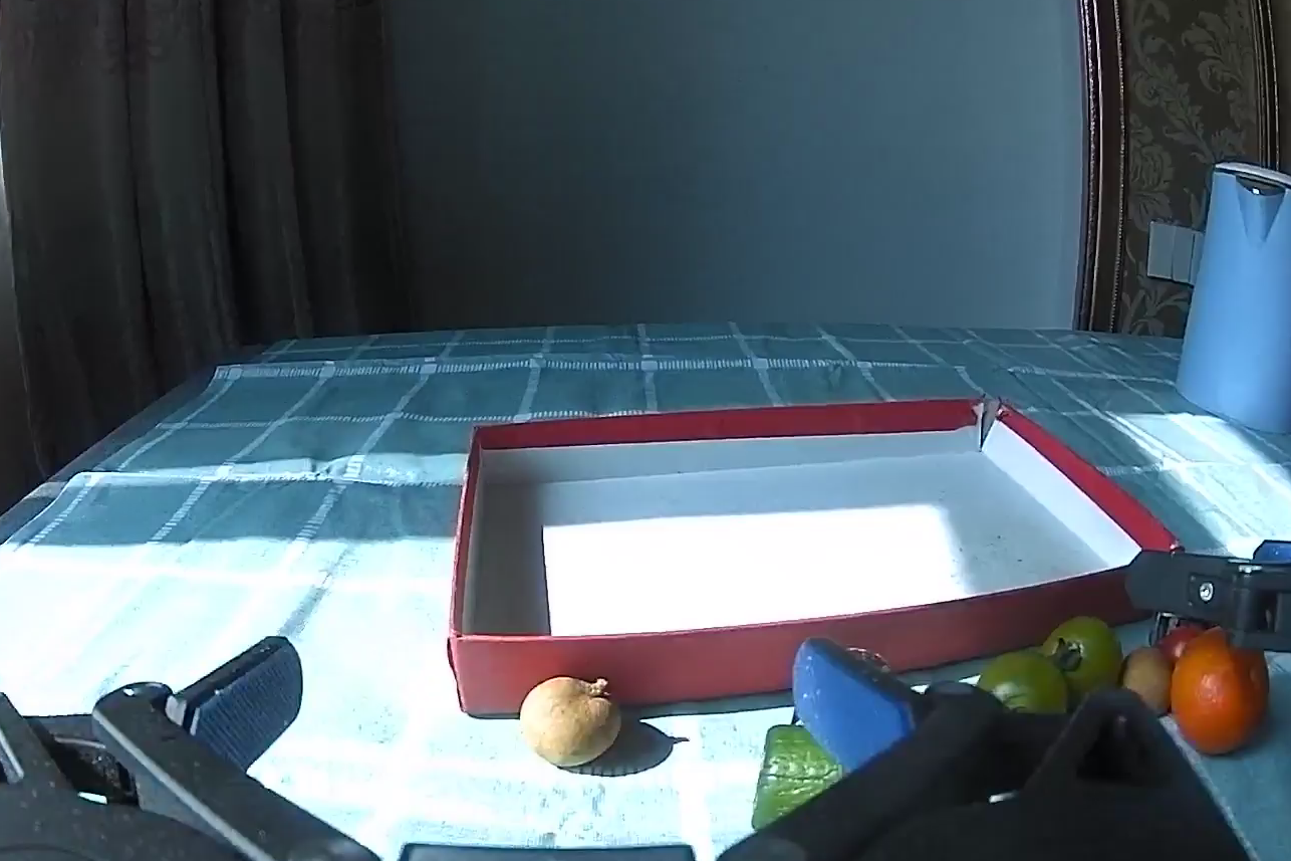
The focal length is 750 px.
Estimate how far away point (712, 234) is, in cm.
123.4
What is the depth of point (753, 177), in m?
1.172
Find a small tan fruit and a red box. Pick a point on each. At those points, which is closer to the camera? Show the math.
Small tan fruit: at (566, 719), depth ≈ 21.6 cm
Red box: at (667, 556), depth ≈ 33.5 cm
Comparison: 21.6 < 33.5
Closer: small tan fruit
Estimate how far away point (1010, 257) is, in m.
1.048
